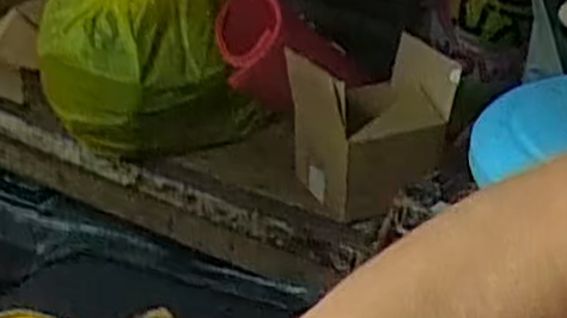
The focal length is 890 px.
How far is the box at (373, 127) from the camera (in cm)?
103.3
